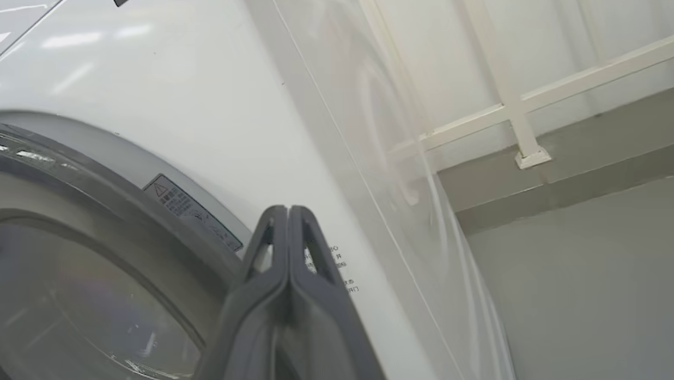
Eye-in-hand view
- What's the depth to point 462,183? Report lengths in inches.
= 43.9
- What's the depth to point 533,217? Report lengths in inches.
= 40.3
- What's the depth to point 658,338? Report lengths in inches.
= 26.7
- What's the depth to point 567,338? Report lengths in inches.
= 29.2
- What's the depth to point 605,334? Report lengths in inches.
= 28.4
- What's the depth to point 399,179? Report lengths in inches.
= 16.4
